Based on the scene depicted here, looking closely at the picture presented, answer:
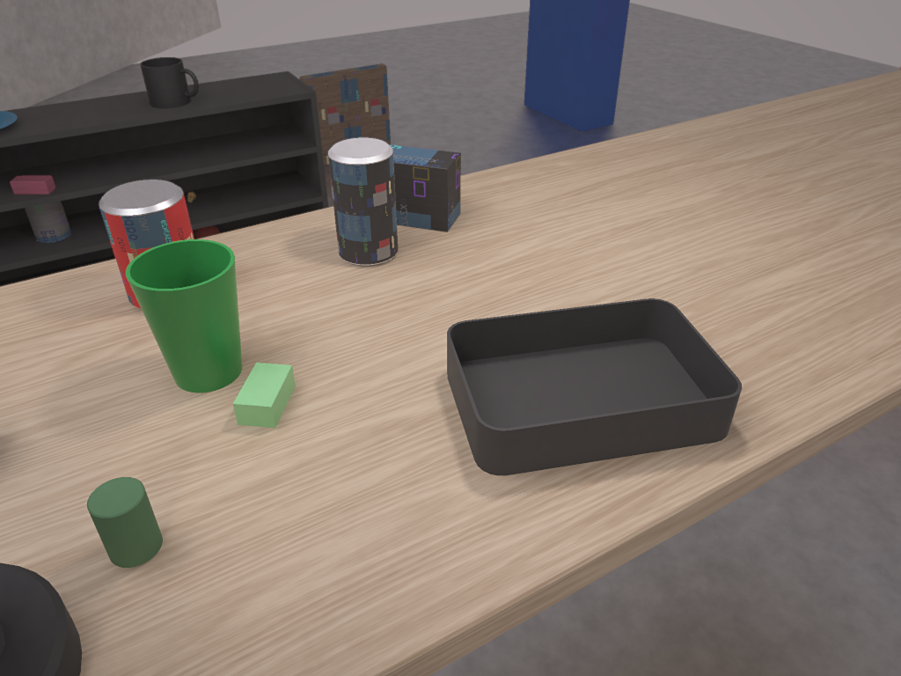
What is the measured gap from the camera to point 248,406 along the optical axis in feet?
1.807

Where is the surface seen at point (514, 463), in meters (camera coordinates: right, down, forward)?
(0.046, 0.091, 0.514)

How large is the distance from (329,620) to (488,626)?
3.79 inches

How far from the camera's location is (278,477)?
51.9 cm

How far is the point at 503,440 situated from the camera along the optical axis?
49.9 cm

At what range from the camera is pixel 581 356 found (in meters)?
0.632

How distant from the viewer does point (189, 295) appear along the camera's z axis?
53.1cm

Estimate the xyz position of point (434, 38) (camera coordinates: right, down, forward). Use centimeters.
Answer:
(-11.4, -209.0, 495.8)

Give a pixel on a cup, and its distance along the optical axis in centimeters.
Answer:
(193, 312), 54.2 centimeters

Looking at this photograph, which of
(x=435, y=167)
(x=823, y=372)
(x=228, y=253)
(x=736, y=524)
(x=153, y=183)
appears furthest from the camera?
(x=736, y=524)

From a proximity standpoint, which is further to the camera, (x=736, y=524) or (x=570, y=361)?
(x=736, y=524)

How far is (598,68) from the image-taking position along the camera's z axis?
128.47 inches

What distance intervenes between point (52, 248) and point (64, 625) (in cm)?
144.5

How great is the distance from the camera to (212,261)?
0.595m

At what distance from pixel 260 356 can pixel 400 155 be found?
0.313m

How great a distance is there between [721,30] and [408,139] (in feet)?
10.151

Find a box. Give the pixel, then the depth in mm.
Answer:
(427, 187), 810 mm

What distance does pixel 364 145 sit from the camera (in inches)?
28.62

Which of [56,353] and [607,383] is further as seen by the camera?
[56,353]
